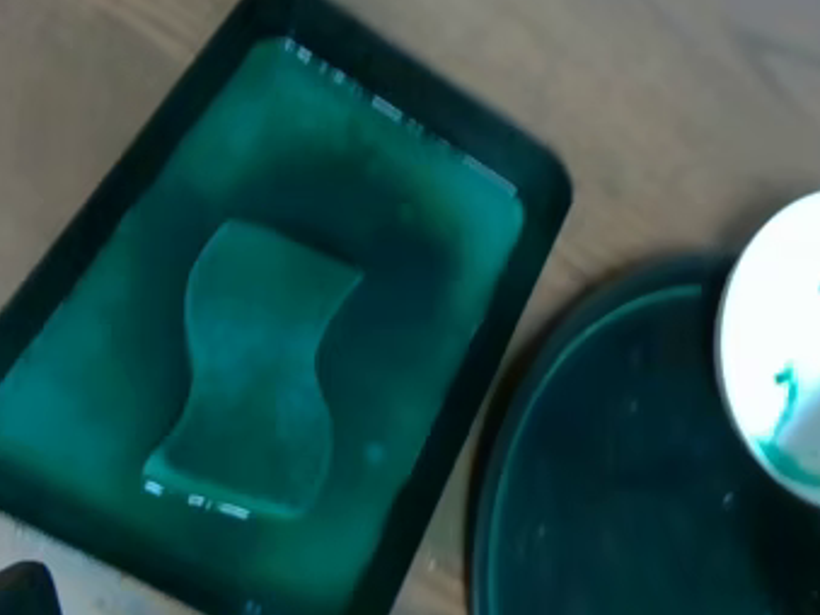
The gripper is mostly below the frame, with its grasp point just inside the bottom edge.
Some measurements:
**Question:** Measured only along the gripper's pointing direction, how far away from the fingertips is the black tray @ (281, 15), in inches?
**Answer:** About 13.5 in.

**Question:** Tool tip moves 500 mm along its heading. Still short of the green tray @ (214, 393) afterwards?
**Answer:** no

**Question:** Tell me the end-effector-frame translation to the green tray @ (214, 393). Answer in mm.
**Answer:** The gripper should go 97 mm left, 104 mm down and 226 mm forward.

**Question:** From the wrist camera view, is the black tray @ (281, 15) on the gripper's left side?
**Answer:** yes

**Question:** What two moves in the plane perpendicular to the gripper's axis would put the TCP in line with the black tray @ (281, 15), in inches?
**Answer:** To center the black tray @ (281, 15) on the tool axis, the gripper moves 3.0 in left and 1.6 in up.

